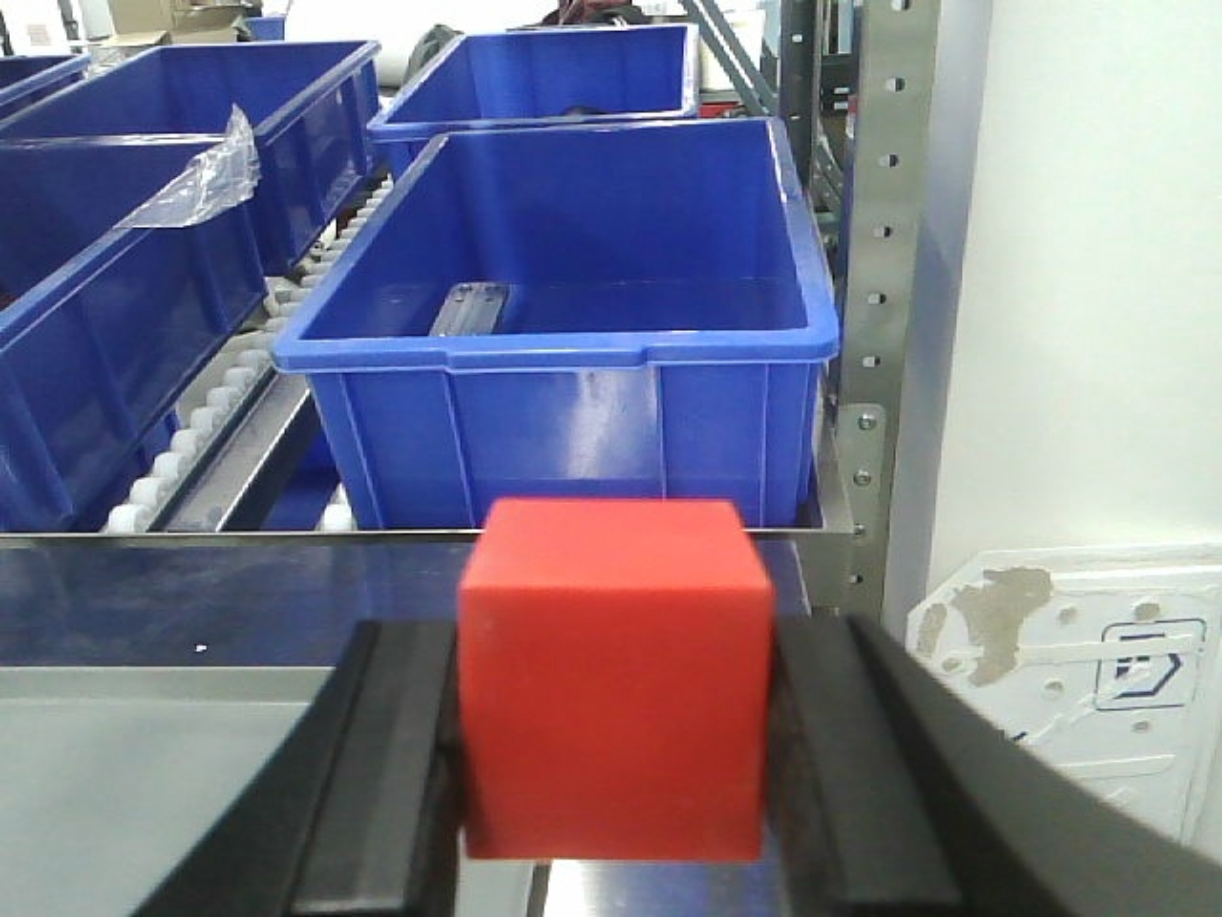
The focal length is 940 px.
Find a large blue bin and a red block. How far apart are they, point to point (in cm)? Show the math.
Large blue bin: pixel (659, 344), depth ≈ 55.9 cm
Red block: pixel (617, 616), depth ≈ 9.5 cm
Gap in the image plane ≈ 7.3 cm
Depth gap = 55.9 - 9.5 = 46.4 cm
Straight-line distance = √(gap in the image plane² + depth gap²) = √(7.3² + 46.4²) = 47.0 cm
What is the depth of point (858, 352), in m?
0.720
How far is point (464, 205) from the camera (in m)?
0.962
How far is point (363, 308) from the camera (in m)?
0.703
